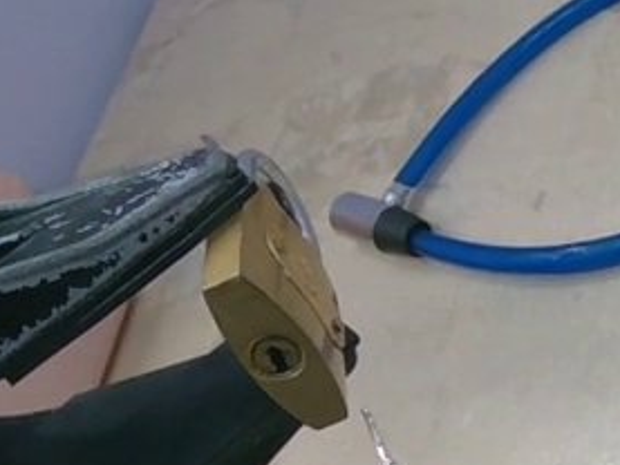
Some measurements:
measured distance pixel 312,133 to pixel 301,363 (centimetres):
47
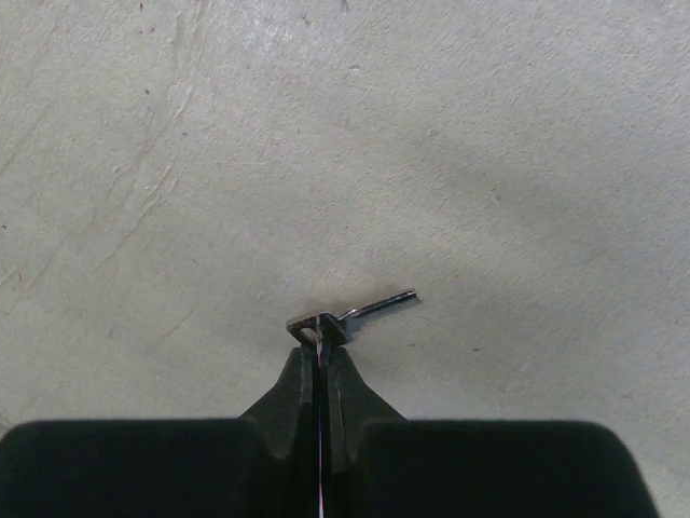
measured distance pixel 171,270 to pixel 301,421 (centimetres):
9
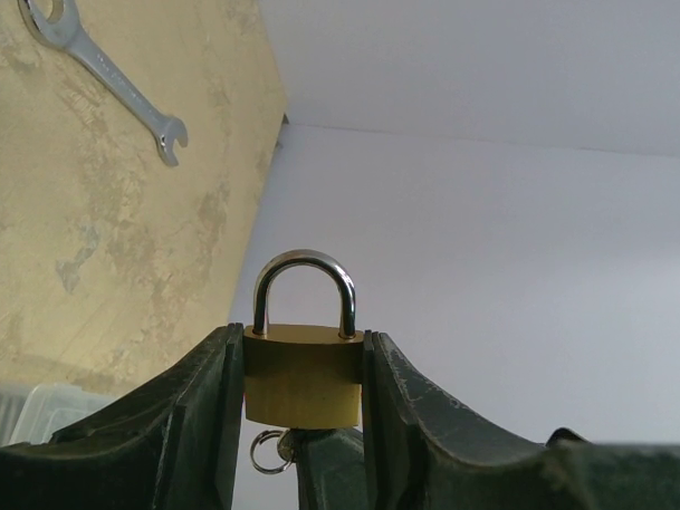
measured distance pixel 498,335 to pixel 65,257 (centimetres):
58
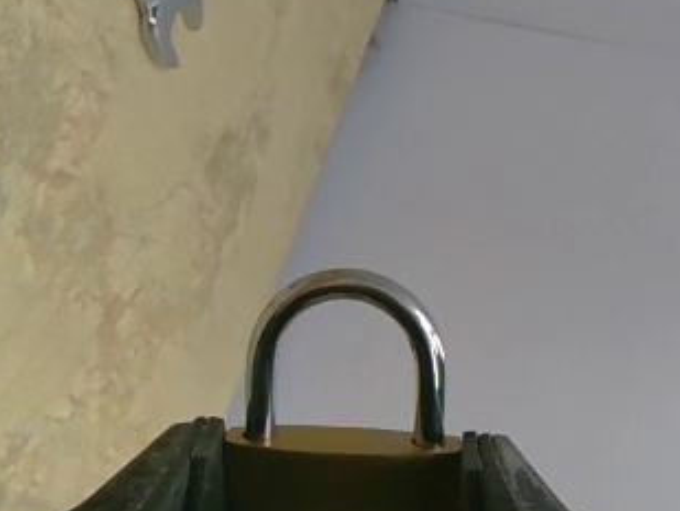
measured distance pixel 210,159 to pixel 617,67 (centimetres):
42
